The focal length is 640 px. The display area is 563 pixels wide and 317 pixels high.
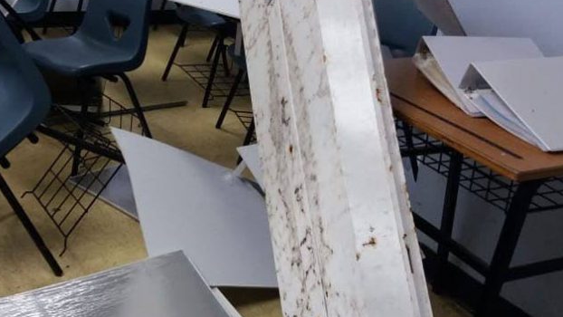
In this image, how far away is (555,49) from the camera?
1790 mm

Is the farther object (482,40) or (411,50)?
(411,50)

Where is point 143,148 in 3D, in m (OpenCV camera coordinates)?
(-0.47, -0.04, 2.17)

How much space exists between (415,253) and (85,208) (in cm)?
183

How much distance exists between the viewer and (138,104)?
2893mm

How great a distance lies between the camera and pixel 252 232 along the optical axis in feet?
6.91

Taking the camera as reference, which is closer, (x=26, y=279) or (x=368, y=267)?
(x=368, y=267)

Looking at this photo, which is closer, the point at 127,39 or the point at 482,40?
the point at 482,40

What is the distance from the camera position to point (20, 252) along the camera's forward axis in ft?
7.11

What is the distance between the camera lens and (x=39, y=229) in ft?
7.57

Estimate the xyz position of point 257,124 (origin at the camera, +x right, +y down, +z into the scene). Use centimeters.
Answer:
(-6, -9, 164)

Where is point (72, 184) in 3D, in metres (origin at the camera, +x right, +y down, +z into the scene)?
(-0.87, 0.11, 2.61)

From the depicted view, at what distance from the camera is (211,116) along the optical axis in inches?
139

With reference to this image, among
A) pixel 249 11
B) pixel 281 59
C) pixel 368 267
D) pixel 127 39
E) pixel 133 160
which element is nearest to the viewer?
pixel 368 267

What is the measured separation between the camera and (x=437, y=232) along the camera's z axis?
1.55 metres

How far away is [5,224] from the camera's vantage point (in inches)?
91.3

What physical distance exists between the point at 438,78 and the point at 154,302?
905 millimetres

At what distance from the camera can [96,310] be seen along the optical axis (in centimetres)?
163

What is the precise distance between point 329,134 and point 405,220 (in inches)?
8.5

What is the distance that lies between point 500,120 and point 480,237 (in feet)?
2.93

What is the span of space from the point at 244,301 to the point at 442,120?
1.02 m

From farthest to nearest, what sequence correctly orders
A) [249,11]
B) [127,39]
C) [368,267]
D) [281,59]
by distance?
[127,39]
[249,11]
[281,59]
[368,267]

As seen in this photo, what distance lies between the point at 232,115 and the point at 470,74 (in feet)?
7.72
